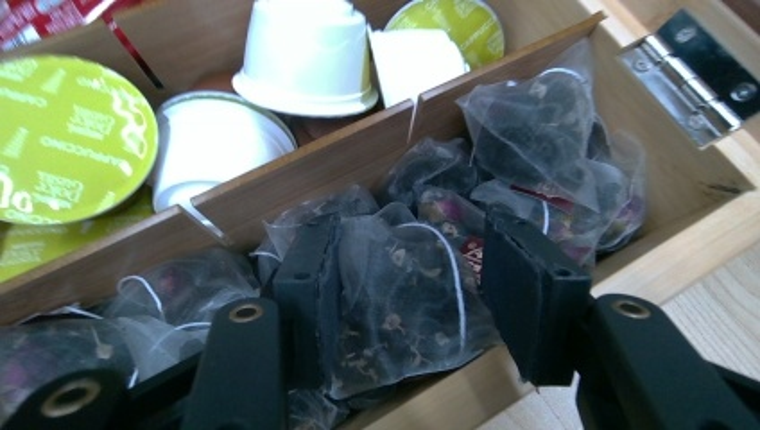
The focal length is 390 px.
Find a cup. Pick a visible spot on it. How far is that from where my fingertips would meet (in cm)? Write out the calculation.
Where the fingertips would meet: at (410, 237), depth ≈ 11.2 cm
Cup: at (302, 76), depth ≈ 12.5 cm
Forward = object depth − fingertip depth = 12.5 − 11.2 = 1.3 cm
Right of the fingertips ≈ -3.4 cm
Down from the fingertips ≈ -5.1 cm
Straight-line distance = √(forward² + right² + down²) = √(1.3² + (-3.4)² + (-5.1)²) = 6.3 cm
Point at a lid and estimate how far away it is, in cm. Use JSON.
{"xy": [77, 128], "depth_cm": 11.2}
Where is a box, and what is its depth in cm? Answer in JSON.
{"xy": [185, 33], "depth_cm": 13.3}
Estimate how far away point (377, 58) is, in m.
0.129
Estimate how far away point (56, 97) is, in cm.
11.2
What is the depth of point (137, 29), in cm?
12.4
